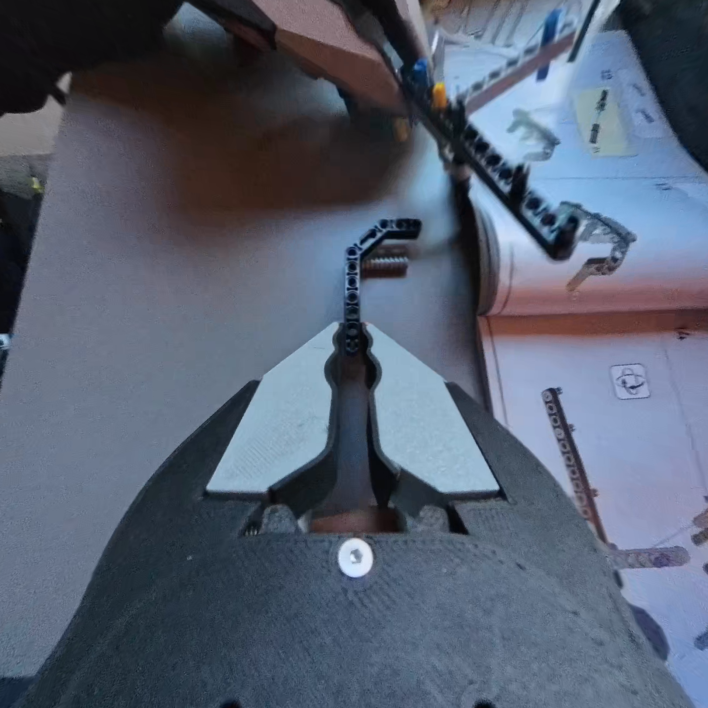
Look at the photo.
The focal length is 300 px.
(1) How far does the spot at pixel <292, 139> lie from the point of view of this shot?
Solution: The depth at the spot at pixel <292, 139> is 18.3 cm.
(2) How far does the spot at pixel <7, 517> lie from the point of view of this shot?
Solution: The depth at the spot at pixel <7, 517> is 14.1 cm.
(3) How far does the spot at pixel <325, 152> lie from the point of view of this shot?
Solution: The depth at the spot at pixel <325, 152> is 18.0 cm.
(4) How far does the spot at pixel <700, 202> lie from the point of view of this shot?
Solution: The depth at the spot at pixel <700, 202> is 13.8 cm.
